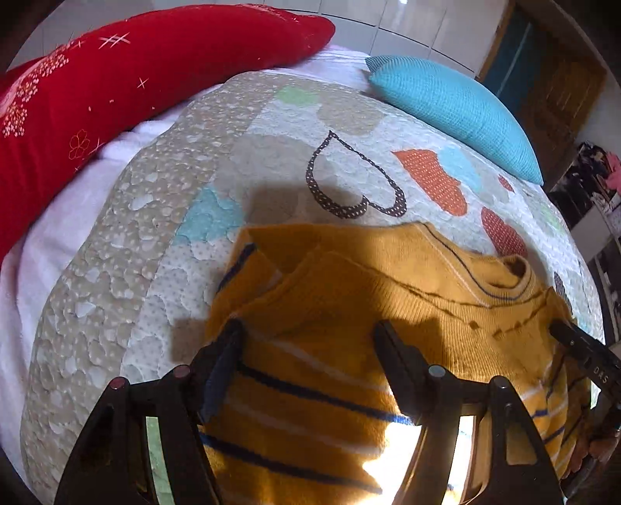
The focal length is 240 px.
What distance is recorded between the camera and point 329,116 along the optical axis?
0.271 m

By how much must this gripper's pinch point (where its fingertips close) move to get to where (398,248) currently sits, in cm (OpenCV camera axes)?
(6.3, -4.3, 2.6)

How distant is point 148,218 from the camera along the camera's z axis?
5.73 inches

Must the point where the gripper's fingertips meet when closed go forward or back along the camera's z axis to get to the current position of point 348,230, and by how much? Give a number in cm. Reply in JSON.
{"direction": "forward", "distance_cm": 2.4}

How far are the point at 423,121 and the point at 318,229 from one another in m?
0.354

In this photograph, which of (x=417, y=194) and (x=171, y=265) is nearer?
(x=171, y=265)

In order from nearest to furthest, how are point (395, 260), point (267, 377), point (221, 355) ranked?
point (221, 355) → point (267, 377) → point (395, 260)

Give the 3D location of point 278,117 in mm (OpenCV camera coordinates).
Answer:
(-35, -170, 248)

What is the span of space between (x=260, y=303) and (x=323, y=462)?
88 millimetres

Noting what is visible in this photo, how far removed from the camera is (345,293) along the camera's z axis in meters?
0.122

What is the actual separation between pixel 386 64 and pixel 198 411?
490 mm

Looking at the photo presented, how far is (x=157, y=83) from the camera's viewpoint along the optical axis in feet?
0.601

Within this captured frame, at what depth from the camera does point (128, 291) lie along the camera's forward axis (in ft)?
0.385

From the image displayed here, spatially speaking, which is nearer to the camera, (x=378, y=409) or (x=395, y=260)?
(x=378, y=409)

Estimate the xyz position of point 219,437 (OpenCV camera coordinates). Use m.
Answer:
(-0.043, 0.085, 0.086)

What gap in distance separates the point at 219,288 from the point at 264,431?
0.084 metres

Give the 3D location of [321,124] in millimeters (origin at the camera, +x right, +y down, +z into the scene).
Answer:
(17, -165, 258)

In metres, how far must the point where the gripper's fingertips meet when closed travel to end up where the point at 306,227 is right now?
0.057

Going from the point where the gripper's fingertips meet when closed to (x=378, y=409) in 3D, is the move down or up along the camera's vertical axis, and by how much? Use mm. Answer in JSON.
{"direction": "down", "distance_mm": 40}

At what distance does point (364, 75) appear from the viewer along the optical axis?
55.2cm

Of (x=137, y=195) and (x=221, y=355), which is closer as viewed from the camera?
(x=221, y=355)

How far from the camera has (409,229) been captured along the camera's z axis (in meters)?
0.168

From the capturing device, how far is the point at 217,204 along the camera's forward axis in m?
0.166

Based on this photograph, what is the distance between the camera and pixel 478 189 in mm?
268

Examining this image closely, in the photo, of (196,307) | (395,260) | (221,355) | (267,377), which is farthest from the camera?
(395,260)

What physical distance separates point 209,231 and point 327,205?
0.320ft

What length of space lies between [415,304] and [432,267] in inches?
1.67
